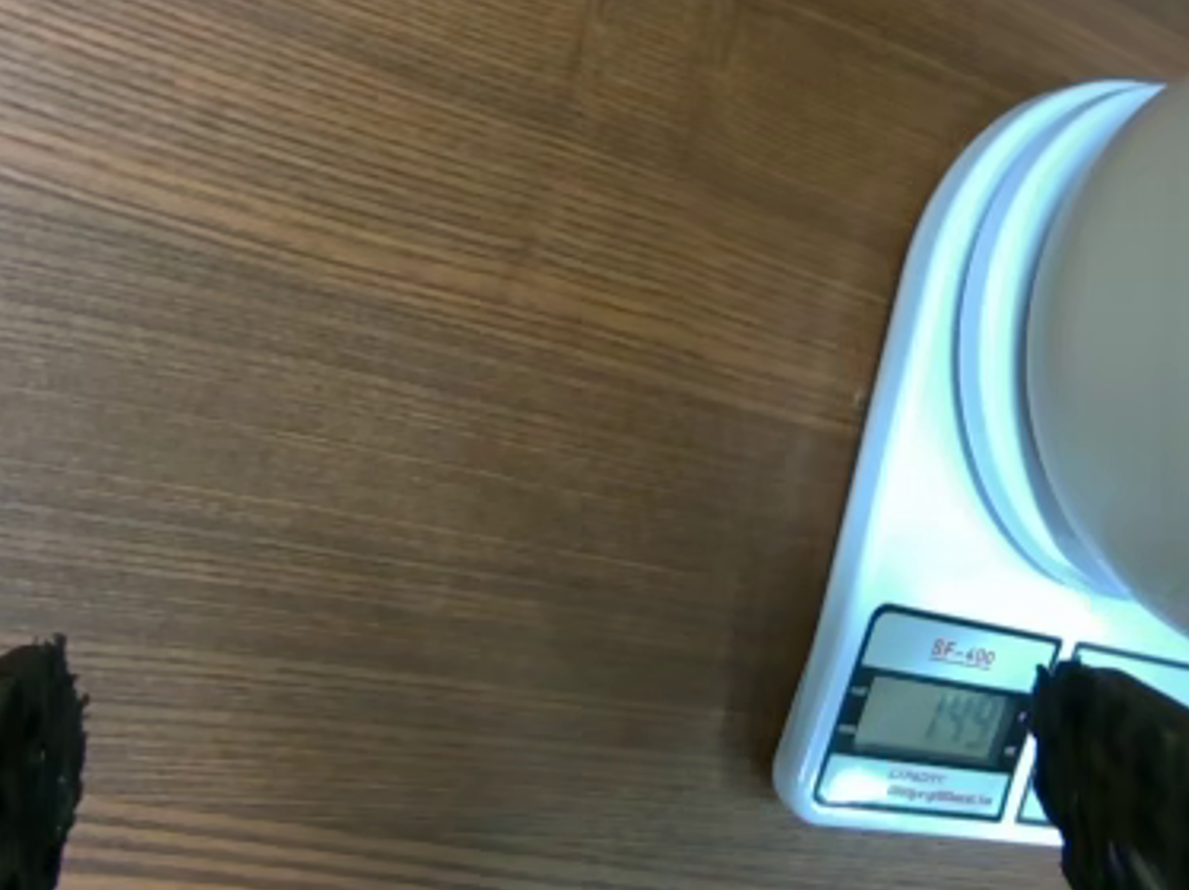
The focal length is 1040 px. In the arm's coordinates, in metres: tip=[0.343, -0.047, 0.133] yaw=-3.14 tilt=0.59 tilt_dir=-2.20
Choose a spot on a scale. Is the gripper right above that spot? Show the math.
Scale: at (974, 592)
Where the gripper would land: (343, 500)
Gap right in the picture ≈ 0.161 m
Gap up in the picture ≈ -0.028 m
Picture right, in the arm's axes = (cos(yaw), sin(yaw)) = (cos(-3.14), sin(-3.14)) = (-1.000, -0.002)
Picture up, in the arm's axes = (-sin(yaw), cos(yaw)) = (0.002, -1.000)
Move = gap right * picture right + gap up * picture up = 0.161 * (-1.000, -0.002) + (-0.028) * (0.002, -1.000) = (-0.161, 0.028) m
Target = tip + move = (0.343, -0.047) + (-0.161, 0.028) = (0.182, -0.019) m
Length of the move = sqrt((-0.161)^2 + 0.028^2) = 0.163 m
Lined up (within 0.02 m)? 0.163 >= 0.02, so no
